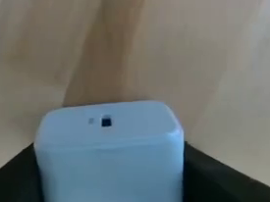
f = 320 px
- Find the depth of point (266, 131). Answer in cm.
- Its depth is about 10.8 cm.
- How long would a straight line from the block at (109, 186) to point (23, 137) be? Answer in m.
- Around 0.036 m.
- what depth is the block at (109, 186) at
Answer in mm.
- Maybe 81 mm.
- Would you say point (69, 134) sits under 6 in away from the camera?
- yes
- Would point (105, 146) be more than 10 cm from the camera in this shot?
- no
